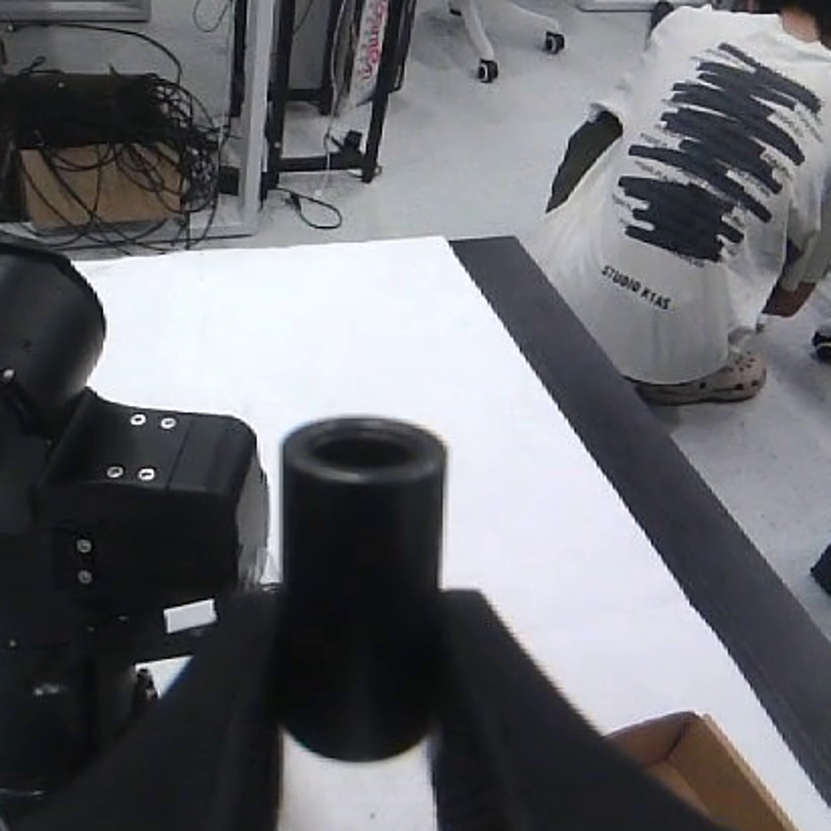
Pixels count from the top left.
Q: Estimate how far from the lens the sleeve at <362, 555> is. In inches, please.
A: 4.0 in
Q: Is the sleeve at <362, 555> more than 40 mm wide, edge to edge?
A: No
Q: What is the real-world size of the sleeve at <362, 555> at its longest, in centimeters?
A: 3.7 cm
